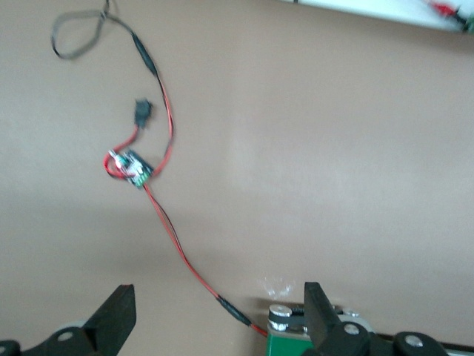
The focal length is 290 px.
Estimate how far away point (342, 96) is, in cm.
42.7
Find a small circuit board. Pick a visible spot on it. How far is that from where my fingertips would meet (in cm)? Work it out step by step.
Where the fingertips would meet: at (221, 289), depth ≈ 16.4 cm
Small circuit board: at (137, 170), depth ≈ 40.1 cm
Ahead = object depth − fingertip depth = 40.1 − 16.4 = 23.7 cm
Right of the fingertips ≈ -13.2 cm
Down from the fingertips ≈ -7.7 cm
Total distance = √(ahead² + right² + down²) = √(23.7² + (-13.2)² + (-7.7)²) = 28.2 cm
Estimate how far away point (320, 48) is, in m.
0.430
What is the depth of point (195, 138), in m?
0.418
